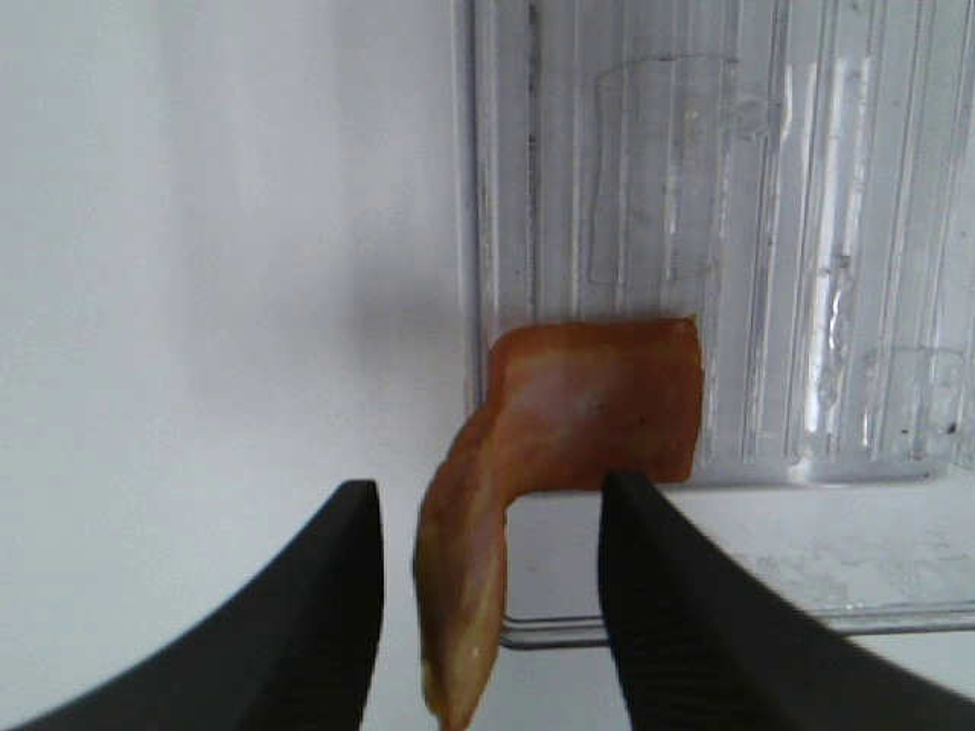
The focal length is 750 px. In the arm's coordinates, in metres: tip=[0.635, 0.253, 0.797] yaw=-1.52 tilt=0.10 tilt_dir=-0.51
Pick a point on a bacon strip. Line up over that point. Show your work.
Bacon strip: at (564, 427)
Where the gripper would land: (484, 529)
Error right in the picture ~ 0.025 m
Error up in the picture ~ -0.009 m, ignoring height (the point only appears above the landing spot because of the viewpoint)
Picture right, in the arm's axes = (cos(yaw), sin(yaw)) = (cos(-1.52), sin(-1.52)) = (0.051, -0.999)
Picture up, in the arm's axes = (-sin(yaw), cos(yaw)) = (0.999, 0.051)
Move = error right * picture right + error up * picture up = 0.025 * (0.051, -0.999) + (-0.009) * (0.999, 0.051) = (-0.008, -0.025) m
Target = tip + move = (0.635, 0.253) + (-0.008, -0.025) = (0.627, 0.228) m
Distance to move = sqrt((-0.008)**2 + (-0.025)**2) = 0.026 m
Already lined up (within 0.02 m)? 0.026 >= 0.02, so no
